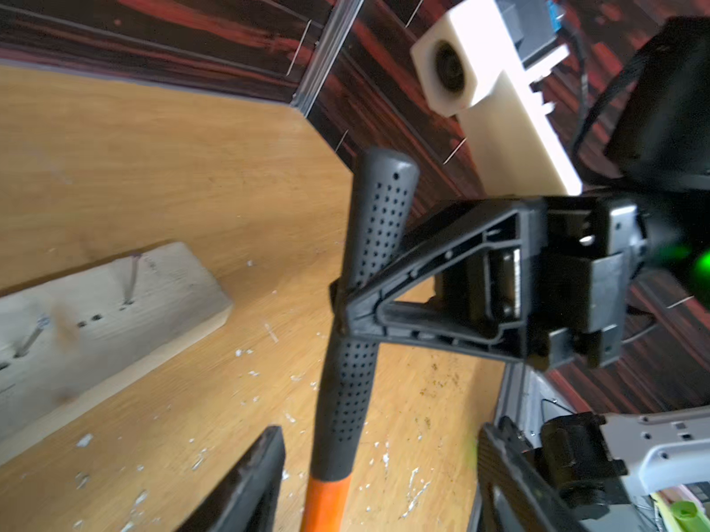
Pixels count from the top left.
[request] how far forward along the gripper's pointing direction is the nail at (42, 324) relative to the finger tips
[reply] approximately 96 mm
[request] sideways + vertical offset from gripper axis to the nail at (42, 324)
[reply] left by 215 mm, down by 30 mm
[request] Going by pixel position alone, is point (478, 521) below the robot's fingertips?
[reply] yes
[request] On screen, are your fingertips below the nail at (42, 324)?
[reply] yes
